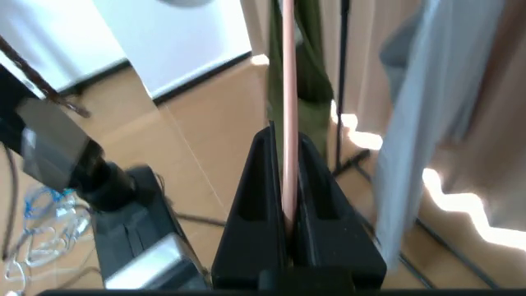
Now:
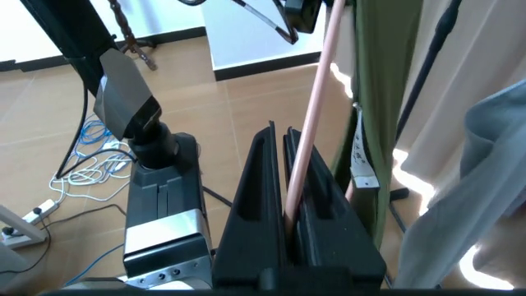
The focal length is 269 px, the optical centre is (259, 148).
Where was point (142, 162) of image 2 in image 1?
[99, 208]
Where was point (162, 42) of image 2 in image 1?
[86, 86]
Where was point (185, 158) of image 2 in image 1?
[144, 188]
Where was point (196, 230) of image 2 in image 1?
[179, 254]
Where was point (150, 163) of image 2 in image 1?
[109, 206]
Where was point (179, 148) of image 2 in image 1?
[135, 181]
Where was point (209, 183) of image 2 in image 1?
[182, 209]
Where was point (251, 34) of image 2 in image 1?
[176, 52]
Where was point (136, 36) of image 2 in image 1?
[56, 89]
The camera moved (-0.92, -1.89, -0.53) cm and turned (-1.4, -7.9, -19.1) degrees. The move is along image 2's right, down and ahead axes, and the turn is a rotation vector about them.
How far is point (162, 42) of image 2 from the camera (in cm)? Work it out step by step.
Match in image 1: (86, 86)
Lens distortion: small
Corrected for the turn = (86, 86) rotated by (1.4, 7.9, 19.1) degrees = (161, 39)
Shift in y = 39 − 42 = -3 px, too small to triangulate
Estimated depth ≈ 270.0 cm
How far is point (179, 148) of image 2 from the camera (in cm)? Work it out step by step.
Match in image 1: (135, 181)
Lens distortion: small
Corrected for the turn = (135, 181) rotated by (1.4, 7.9, 19.1) degrees = (174, 139)
Shift in y = 139 − 148 = -9 px, too small to triangulate
Estimated depth ≈ 58.8 cm
